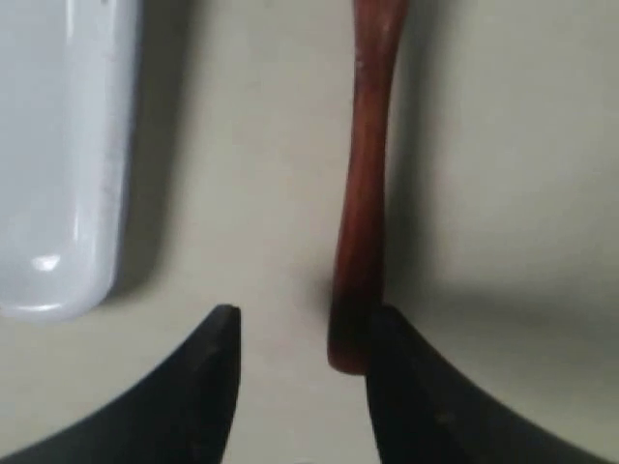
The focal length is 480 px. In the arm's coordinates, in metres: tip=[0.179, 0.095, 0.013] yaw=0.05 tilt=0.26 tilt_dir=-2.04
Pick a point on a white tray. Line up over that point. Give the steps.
White tray: at (68, 145)
Spot straight below the gripper: (316, 273)
Gap right in the image ~ -0.068 m
Gap up in the image ~ 0.035 m
Image right, in the arm's axes = (cos(yaw), sin(yaw)) = (cos(0.05), sin(0.05)) = (0.999, 0.050)
Image up, in the arm's axes = (-sin(yaw), cos(yaw)) = (-0.050, 0.999)
Move = gap right * image right + gap up * image up = -0.068 * (0.999, 0.050) + 0.035 * (-0.050, 0.999) = (-0.070, 0.032) m
New position = tip + move = (0.179, 0.095) + (-0.070, 0.032) = (0.109, 0.127) m
Length of the move = sqrt((-0.070)**2 + 0.032**2) = 0.077 m
Lined up already (within 0.02 m)? 0.077 >= 0.02, so no
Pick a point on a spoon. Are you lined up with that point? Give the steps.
Spoon: at (363, 193)
Spot straight below the gripper: (316, 273)
Gap right in the image ~ 0.011 m
Gap up in the image ~ 0.034 m
Image right, in the arm's axes = (cos(yaw), sin(yaw)) = (cos(0.05), sin(0.05)) = (0.999, 0.050)
Image up, in the arm's axes = (-sin(yaw), cos(yaw)) = (-0.050, 0.999)
Move = gap right * image right + gap up * image up = 0.011 * (0.999, 0.050) + 0.034 * (-0.050, 0.999) = (0.009, 0.035) m
New position = tip + move = (0.179, 0.095) + (0.009, 0.035) = (0.188, 0.130) m
Length of the move = sqrt(0.009**2 + 0.035**2) = 0.036 m
Lined up (within 0.02 m)? 0.036 >= 0.02, so no
